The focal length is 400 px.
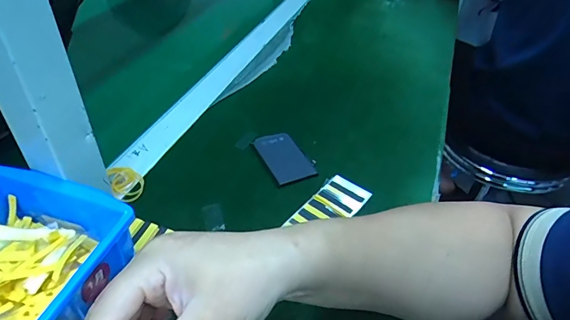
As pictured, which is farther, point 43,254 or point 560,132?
point 560,132

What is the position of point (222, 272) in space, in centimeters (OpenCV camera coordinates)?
(-3.1, 5.6, 19.9)

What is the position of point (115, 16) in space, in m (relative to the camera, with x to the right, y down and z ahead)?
(-0.701, -0.595, 1.640)

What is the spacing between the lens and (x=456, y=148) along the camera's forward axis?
0.915 metres

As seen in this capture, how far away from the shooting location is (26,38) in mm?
253

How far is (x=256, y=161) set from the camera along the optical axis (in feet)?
1.466

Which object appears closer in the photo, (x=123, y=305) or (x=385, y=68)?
(x=123, y=305)

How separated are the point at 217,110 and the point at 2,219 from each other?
26.5 cm

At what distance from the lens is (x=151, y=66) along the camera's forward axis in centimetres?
196.7

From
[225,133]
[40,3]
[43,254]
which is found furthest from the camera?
[225,133]

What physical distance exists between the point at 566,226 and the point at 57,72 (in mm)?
379

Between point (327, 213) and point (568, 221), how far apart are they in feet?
0.630

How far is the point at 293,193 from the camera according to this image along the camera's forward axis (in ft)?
1.359

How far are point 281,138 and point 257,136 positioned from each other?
0.092 feet

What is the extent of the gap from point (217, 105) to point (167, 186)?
0.511ft

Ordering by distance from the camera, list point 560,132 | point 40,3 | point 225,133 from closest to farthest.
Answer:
point 40,3 → point 225,133 → point 560,132

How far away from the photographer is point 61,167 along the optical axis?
0.312 meters

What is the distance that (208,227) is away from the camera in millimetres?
376

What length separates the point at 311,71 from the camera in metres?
0.626

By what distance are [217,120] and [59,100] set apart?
0.744 ft

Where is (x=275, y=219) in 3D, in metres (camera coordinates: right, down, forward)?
(-0.009, 0.058, 0.388)

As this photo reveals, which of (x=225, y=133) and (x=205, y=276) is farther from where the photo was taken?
(x=225, y=133)

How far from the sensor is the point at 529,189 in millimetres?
907
